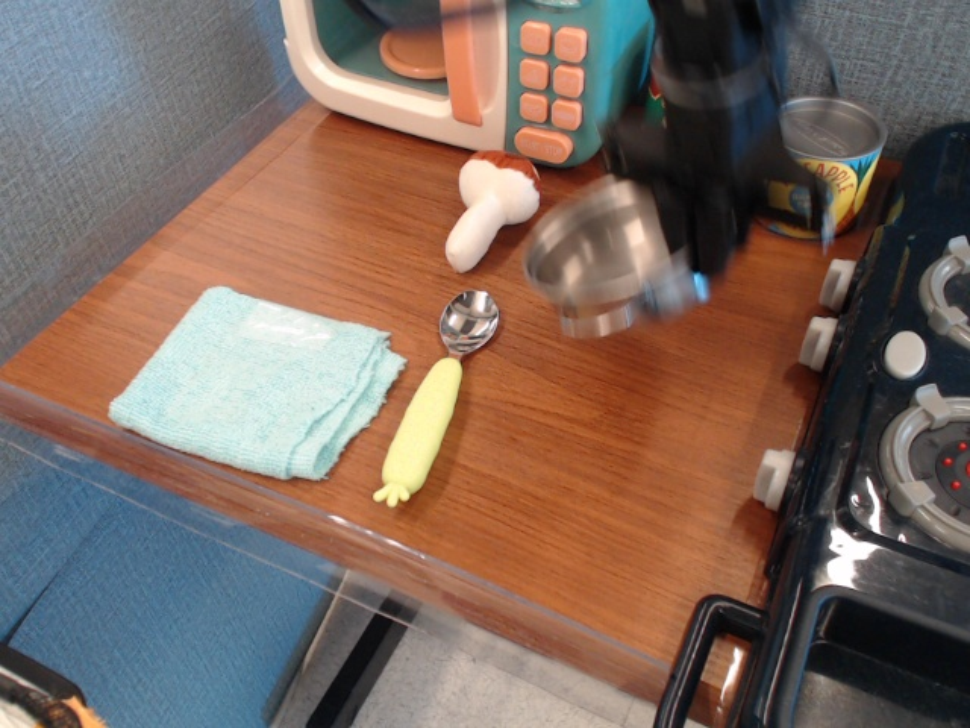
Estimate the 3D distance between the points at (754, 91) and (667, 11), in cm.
5.2
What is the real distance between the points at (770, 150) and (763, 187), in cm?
2.0
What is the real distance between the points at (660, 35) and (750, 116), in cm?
5.2
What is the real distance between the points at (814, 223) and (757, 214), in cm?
2.3
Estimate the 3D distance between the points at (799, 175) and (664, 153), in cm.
5.3
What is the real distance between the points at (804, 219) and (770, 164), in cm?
2.5
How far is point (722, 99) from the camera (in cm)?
32.4
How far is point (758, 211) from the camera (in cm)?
36.8
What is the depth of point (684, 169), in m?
0.365
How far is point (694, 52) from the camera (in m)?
0.321
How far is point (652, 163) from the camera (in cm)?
39.7
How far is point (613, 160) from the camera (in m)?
0.403
